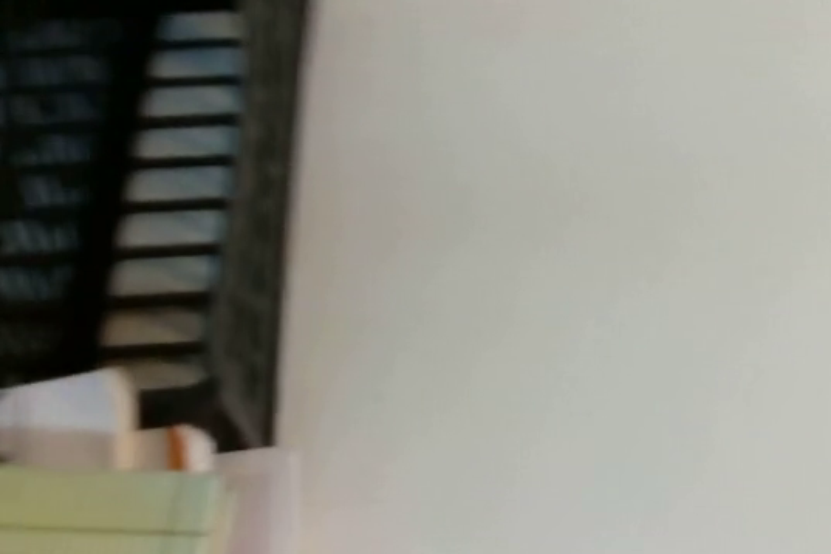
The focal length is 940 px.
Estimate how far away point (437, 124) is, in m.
0.457
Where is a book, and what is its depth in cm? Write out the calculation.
Location: (73, 421)
Endpoints: (68, 378), (68, 468)
Size in the image = 468 − 378 = 90 px
Actual size ≈ 2.6 cm
Distance = focal length × actual size / size in the image = 940 × 2.6 / 90 = 27.2 cm
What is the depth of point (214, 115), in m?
0.428
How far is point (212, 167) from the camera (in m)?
0.418
